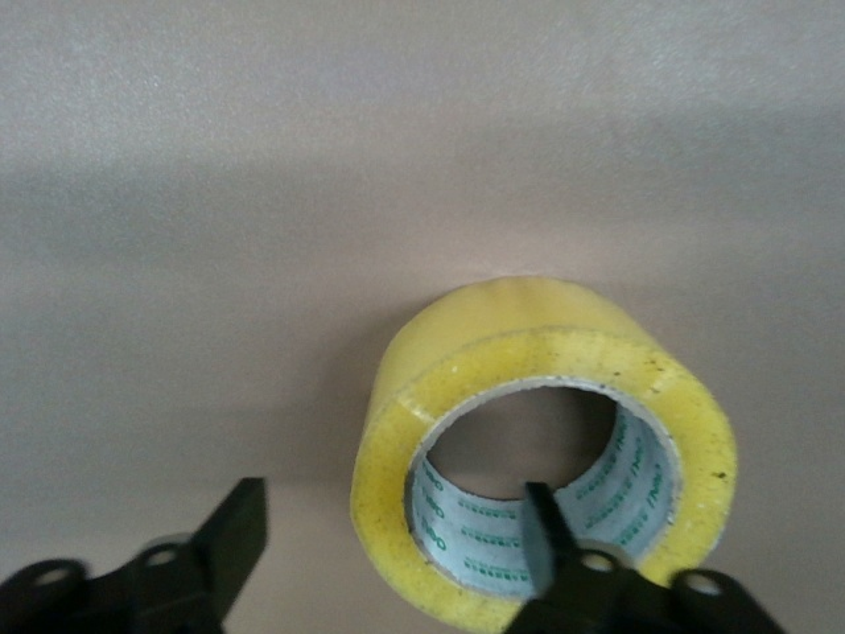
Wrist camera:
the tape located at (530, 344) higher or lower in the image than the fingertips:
higher
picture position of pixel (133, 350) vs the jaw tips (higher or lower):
higher
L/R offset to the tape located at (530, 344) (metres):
right 0.04
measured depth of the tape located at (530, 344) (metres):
0.13
